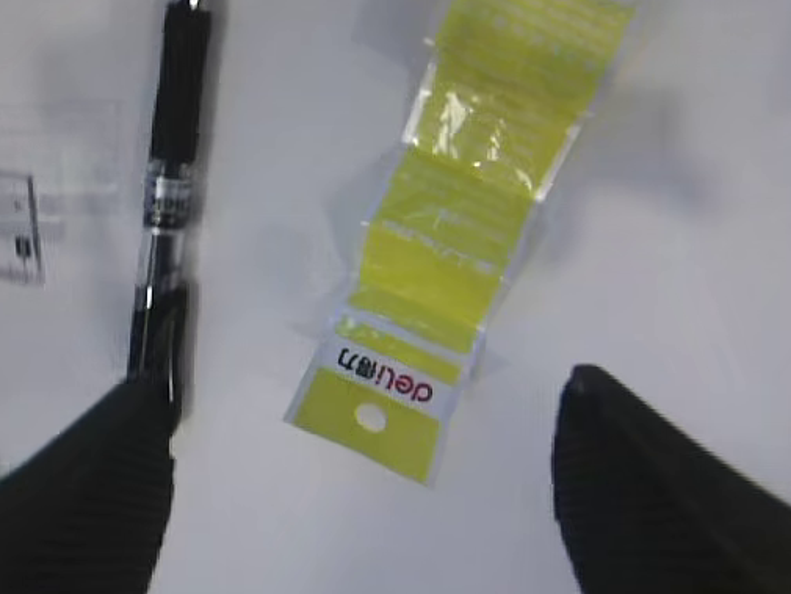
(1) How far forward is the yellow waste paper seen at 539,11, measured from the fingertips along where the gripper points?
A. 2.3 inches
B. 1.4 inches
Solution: A. 2.3 inches
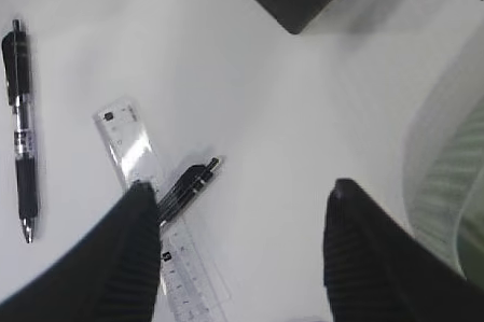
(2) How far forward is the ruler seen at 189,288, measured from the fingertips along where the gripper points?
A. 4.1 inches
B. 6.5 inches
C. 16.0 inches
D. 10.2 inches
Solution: B. 6.5 inches
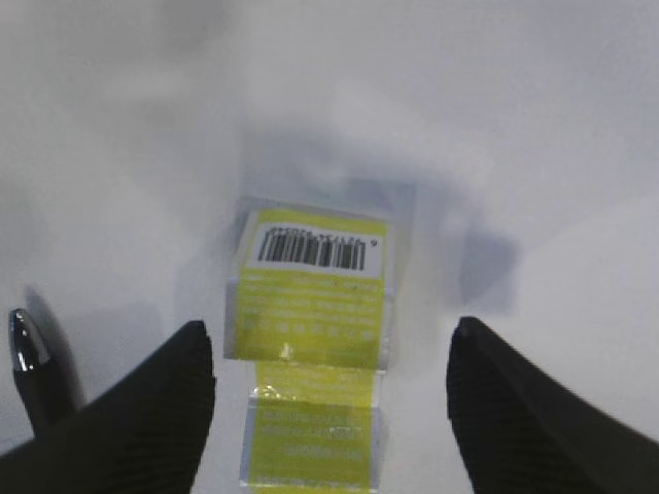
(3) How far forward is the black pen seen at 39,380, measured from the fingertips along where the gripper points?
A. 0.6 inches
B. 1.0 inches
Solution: A. 0.6 inches
